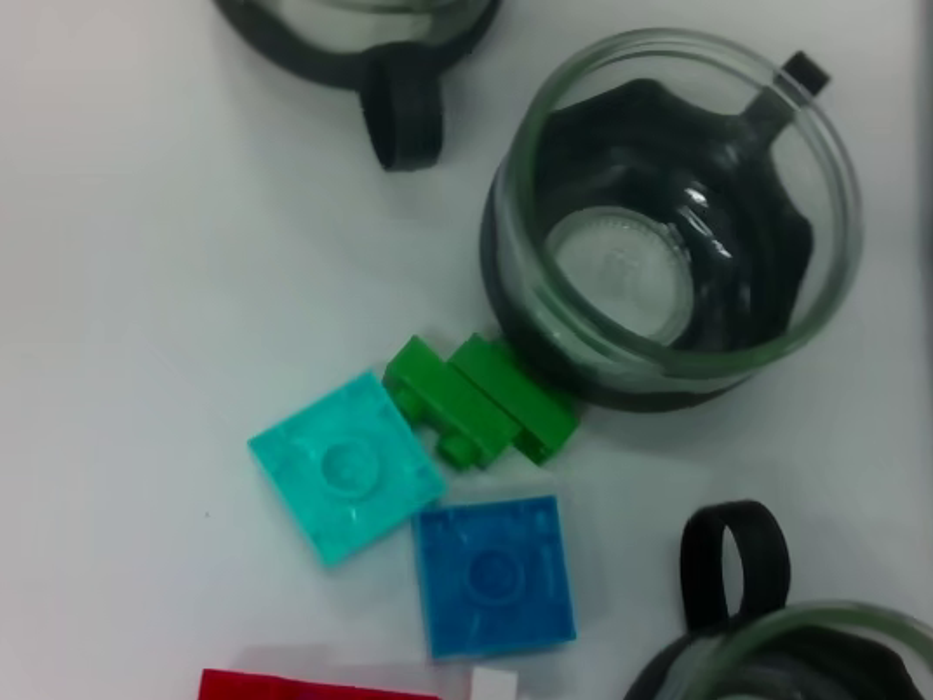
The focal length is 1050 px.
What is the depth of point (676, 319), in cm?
25.6
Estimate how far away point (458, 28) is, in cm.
25.3
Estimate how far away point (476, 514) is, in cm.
22.8
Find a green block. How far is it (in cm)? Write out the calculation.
Pixel: (545, 418)
Edges: (462, 345), (561, 445)
Apparent size = √((561 - 462)² + (445 - 345)²) = 141 px
True size ≈ 3.1 cm
Distance from the camera = focal length × true size / apparent size = 1050 × 3.1 / 141 = 23.1 cm
